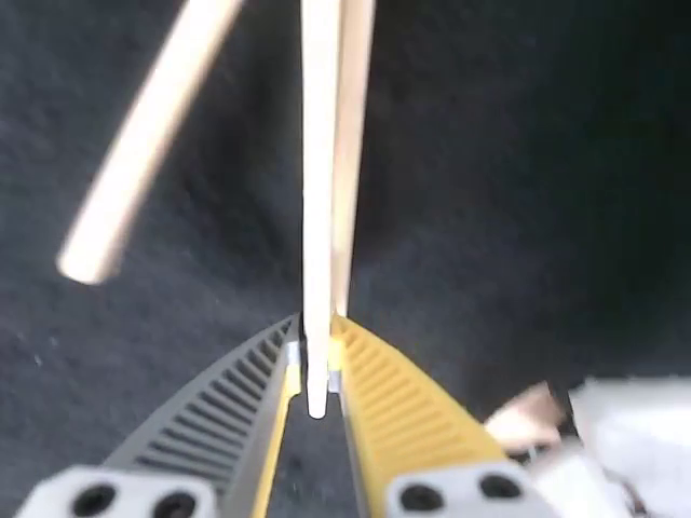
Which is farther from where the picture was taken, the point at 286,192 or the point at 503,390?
the point at 503,390

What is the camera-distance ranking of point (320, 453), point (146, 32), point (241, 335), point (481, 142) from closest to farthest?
point (146, 32) < point (481, 142) < point (241, 335) < point (320, 453)

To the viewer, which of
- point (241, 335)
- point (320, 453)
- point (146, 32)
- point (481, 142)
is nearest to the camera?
point (146, 32)

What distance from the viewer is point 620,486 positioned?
161mm

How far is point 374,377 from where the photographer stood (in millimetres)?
104

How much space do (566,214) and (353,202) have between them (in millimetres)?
57

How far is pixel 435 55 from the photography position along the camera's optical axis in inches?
4.01

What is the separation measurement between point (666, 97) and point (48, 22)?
13.1cm

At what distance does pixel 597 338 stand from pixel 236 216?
0.385 ft

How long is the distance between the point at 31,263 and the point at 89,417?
0.056 meters

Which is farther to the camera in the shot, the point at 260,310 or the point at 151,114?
the point at 260,310

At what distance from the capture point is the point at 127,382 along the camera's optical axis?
0.142m

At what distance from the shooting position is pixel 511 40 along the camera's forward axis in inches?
4.01

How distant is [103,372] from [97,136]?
70 mm

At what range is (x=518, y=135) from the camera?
0.372 feet

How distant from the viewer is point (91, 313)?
128mm

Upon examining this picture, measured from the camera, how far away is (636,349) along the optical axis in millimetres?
159

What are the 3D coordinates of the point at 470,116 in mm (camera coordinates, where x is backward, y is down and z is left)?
(-110, -31, -30)

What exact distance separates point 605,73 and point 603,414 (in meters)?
0.107

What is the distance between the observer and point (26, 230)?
0.371ft

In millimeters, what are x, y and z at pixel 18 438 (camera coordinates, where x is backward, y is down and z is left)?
(-150, 57, 96)

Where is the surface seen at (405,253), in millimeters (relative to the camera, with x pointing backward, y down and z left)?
(-128, 0, -19)

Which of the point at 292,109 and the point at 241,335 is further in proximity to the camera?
the point at 241,335
